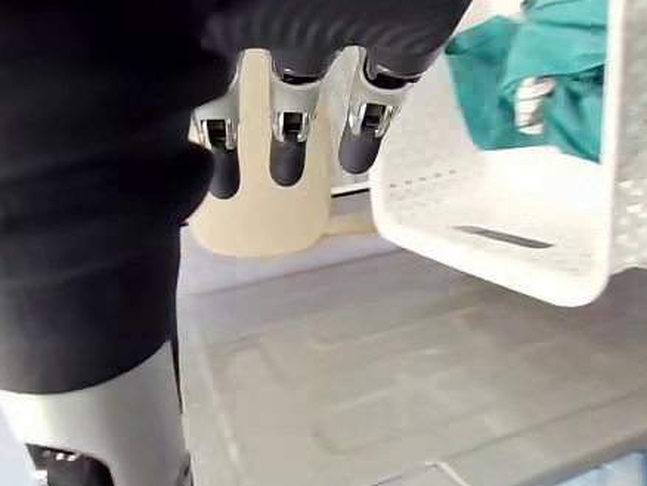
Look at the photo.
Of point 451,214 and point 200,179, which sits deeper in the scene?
point 451,214
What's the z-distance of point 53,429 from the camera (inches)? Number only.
2.4
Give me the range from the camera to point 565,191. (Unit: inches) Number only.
15.5
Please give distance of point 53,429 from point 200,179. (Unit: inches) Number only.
1.6
